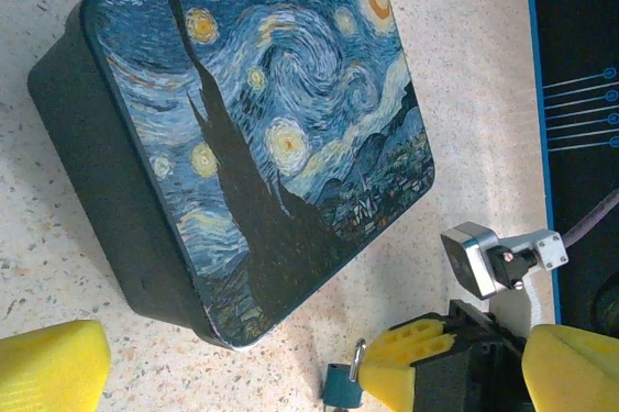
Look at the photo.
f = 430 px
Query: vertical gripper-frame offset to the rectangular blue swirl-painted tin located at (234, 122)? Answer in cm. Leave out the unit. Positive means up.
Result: 2
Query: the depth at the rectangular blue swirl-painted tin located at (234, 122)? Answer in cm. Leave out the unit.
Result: 16
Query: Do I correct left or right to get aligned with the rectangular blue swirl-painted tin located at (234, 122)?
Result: left
